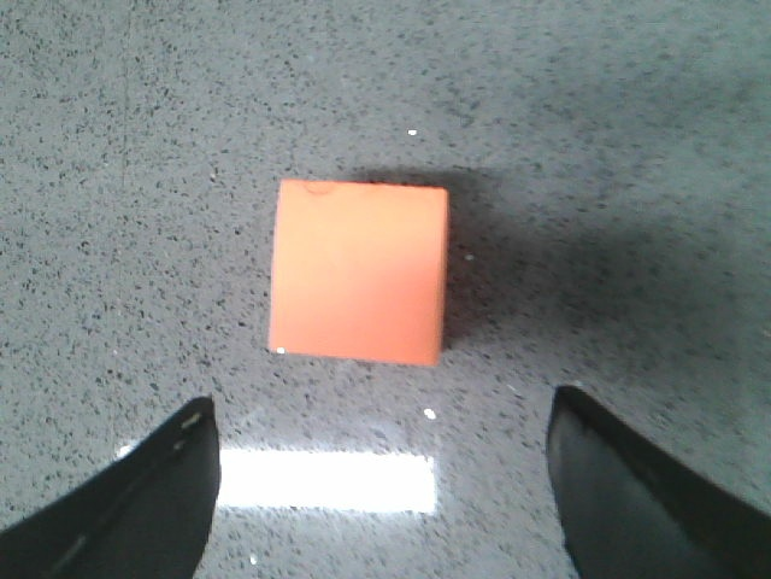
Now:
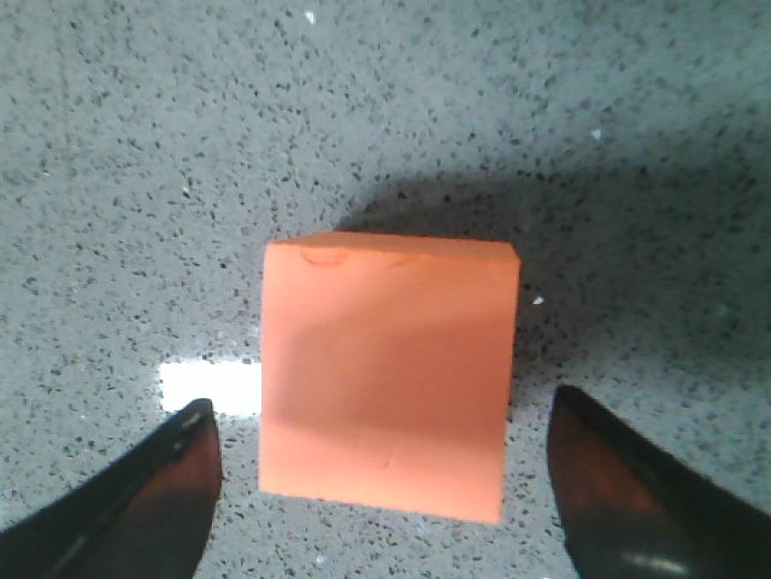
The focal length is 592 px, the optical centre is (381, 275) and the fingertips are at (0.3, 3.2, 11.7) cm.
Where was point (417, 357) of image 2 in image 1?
[379, 254]
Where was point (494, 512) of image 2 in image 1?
[431, 358]
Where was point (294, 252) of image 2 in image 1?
[300, 185]
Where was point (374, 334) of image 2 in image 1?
[351, 239]
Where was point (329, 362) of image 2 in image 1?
[321, 258]
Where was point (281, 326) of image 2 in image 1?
[289, 235]
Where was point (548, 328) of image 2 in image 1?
[477, 277]
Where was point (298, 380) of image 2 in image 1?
[299, 270]
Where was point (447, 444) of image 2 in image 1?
[400, 312]
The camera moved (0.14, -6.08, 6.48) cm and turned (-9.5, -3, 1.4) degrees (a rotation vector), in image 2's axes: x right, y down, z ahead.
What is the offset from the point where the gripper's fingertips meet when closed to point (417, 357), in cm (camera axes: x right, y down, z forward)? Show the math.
Same point in image 1: (379, 254)
Lens distortion: small
Without the rotation = (379, 254) rotated by (9.5, 3, -1.4) degrees = (409, 154)
Shift in y = 154 - 357 = -203 px
Pixels from centre = 154 - 275 = -121 px
Depth = (focal length × move down - pixels from centre × move ahead) / shift = (592 × (-6.08) - (-121) × 6.48) / (-203) = (-3599.36 - (-784.08)) / (-203) = -2815.28 / (-203) = 13.9 cm
Right of the camera = (x - centre x) × depth / focal length = (417 - 381) × 13.9 / 592 = 0.8 cm
Down from the camera = (y - centre y) × depth / focal length = (357 - 275) × 13.9 / 592 = 1.9 cm
Offset = (right, down, depth) - fingertips = (0.8, 1.9, 13.9) - (0.3, 3.2, 11.7) = (0.5, -1.3, 2.2) cm
Would closing now pinch that exact spot? no
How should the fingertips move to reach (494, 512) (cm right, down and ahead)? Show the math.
Same point in image 1: (431, 358)
Lens distortion: small
Without the rotation = (431, 358) rotated by (9.5, 3, -1.4) degrees = (463, 258)
Shift in y = 258 - 512 = -254 px
Pixels from centre = 258 - 275 = -17 px
Depth = (focal length × move down - pixels from centre × move ahead) / shift = (592 × (-6.08) - (-17) × 6.48) / (-254) = (-3599.36 - (-110.16)) / (-254) = -3489.2 / (-254) = 13.7 cm
Right of the camera = (x - centre x) × depth / focal length = (494 - 381) × 13.7 / 592 = 2.6 cm
Down from the camera = (y - centre y) × depth / focal length = (512 - 275) × 13.7 / 592 = 5.5 cm
Offset = (right, down, depth) - fingertips = (2.6, 5.5, 13.7) - (0.3, 3.2, 11.7) = (2.3, 2.3, 2.0) cm
Would closing now pinch that exact spot? no
